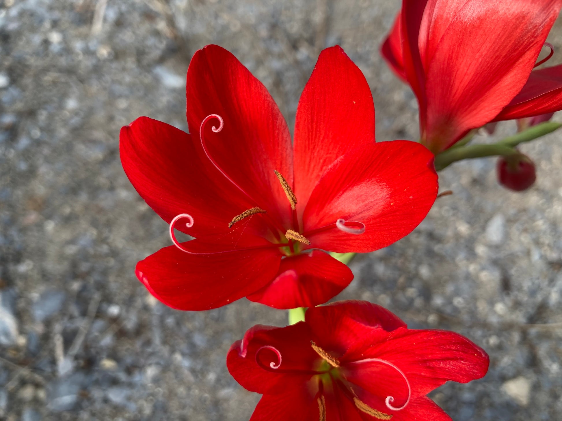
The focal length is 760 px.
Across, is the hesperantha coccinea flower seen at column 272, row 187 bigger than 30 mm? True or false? True
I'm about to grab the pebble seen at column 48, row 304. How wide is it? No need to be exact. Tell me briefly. The pebble seen at column 48, row 304: about 7 mm.
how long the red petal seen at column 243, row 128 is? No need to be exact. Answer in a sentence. I'd put the red petal seen at column 243, row 128 at 36 mm.
